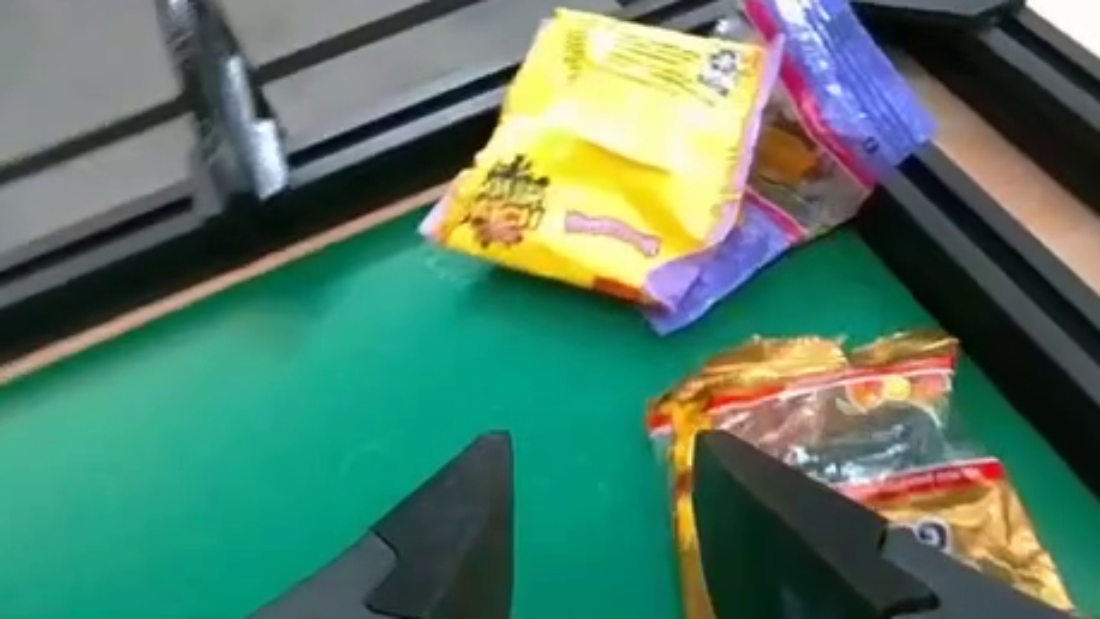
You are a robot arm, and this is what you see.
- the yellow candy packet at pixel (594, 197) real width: 6.5 centimetres
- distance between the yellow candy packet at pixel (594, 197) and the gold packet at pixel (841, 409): 7.5 centimetres
